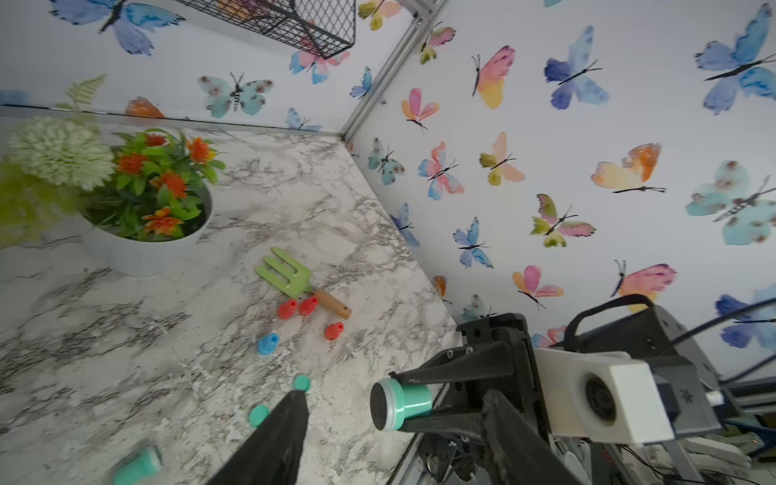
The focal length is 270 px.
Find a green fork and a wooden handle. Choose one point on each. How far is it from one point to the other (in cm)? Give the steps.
Green fork: at (295, 285), depth ≈ 50.5 cm
Wooden handle: at (327, 300), depth ≈ 51.6 cm
Offset across the image ≈ 6.4 cm
Depth offset = 51.6 − 50.5 = 1.1 cm
Distance = √(offset across the image² + depth offset²) = √(6.4² + 1.1²) = 6.5 cm
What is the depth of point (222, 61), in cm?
49.5
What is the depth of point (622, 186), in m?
0.572
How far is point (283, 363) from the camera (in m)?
0.434
